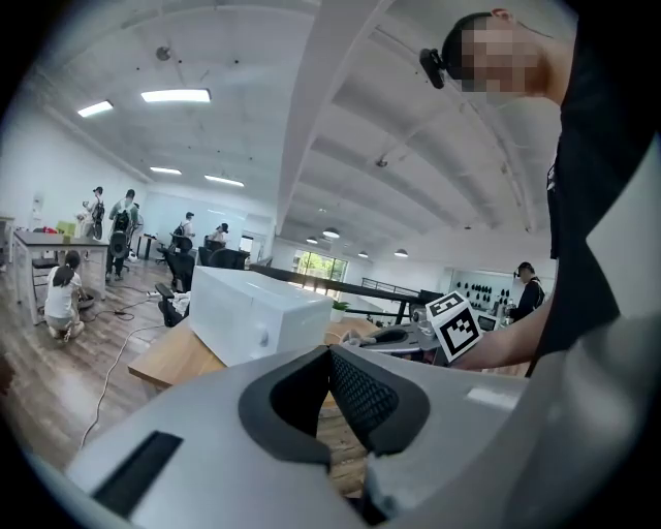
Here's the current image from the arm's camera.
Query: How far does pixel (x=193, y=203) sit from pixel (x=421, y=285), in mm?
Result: 8695 millimetres
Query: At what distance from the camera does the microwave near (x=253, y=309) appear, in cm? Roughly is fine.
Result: 34 centimetres
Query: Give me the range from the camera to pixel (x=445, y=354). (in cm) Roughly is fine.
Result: 17 centimetres
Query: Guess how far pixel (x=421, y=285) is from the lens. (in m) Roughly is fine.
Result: 5.71 metres
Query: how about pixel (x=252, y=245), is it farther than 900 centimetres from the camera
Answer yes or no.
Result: no
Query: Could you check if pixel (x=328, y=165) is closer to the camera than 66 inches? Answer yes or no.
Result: no
